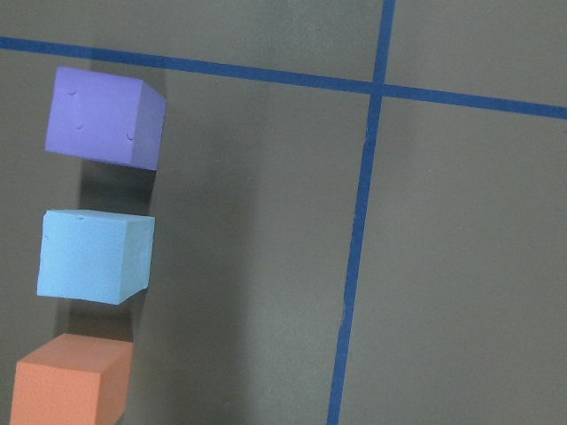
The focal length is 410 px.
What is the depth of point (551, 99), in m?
0.347
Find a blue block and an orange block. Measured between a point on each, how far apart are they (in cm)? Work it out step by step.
Blue block: pixel (95, 258), depth ≈ 28.0 cm
Orange block: pixel (72, 382), depth ≈ 27.8 cm
Gap in the image plane ≈ 8.6 cm
Depth gap = 28.0 - 27.8 = 0.2 cm
Distance = √(gap in the image plane² + depth gap²) = √(8.6² + 0.2²) = 8.6 cm
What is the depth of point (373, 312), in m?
0.351
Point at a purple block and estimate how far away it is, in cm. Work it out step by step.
Location: (104, 117)
Opposite edges: (51, 108), (161, 127)
Size in the image = √((161 - 51)² + (127 - 108)²) = 112 px
Physical size ≈ 8.0 cm
Distance from the camera = focal length × physical size / size in the image = 410 × 8.0 / 112 = 29.3 cm
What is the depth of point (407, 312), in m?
0.351
